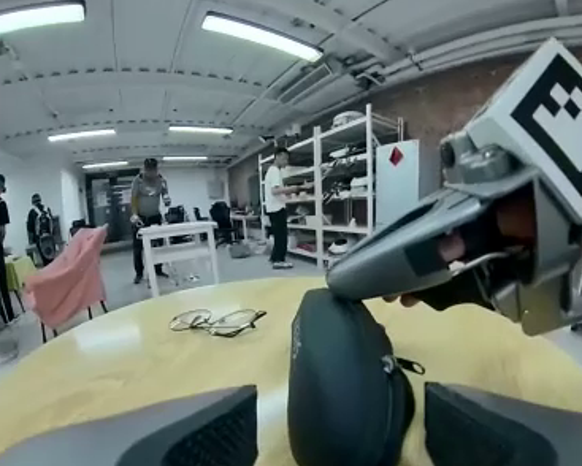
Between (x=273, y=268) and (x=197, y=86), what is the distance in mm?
2970

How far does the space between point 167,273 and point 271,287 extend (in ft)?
12.46

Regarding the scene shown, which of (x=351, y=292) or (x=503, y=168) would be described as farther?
(x=351, y=292)

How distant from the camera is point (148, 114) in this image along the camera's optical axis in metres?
4.47

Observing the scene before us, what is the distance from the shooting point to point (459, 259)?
10.4 centimetres

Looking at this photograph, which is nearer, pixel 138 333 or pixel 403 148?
pixel 138 333

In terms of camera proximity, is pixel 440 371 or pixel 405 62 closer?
pixel 440 371

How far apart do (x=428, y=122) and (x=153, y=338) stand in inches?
125.56

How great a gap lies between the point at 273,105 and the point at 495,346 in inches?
197.16

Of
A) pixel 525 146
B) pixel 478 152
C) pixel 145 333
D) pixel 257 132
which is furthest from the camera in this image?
pixel 257 132

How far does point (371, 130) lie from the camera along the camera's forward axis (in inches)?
107.66

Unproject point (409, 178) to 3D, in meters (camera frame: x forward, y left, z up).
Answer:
(2.142, -1.131, 0.568)

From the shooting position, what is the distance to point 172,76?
316.0 cm

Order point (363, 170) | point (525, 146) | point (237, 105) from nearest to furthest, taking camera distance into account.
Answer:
point (525, 146) → point (363, 170) → point (237, 105)

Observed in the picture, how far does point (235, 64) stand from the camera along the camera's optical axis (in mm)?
3141

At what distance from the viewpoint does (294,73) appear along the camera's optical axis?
3.37 metres

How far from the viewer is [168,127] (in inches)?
174.00

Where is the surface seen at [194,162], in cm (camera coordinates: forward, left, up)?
(625.6, 252.8, 184.7)

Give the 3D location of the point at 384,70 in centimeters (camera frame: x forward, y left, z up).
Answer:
(249.7, -100.8, 199.0)

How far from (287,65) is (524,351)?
397.1 centimetres

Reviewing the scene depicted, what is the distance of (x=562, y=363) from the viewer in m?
0.11

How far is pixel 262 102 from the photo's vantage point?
170.16 inches

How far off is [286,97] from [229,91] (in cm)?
88.3
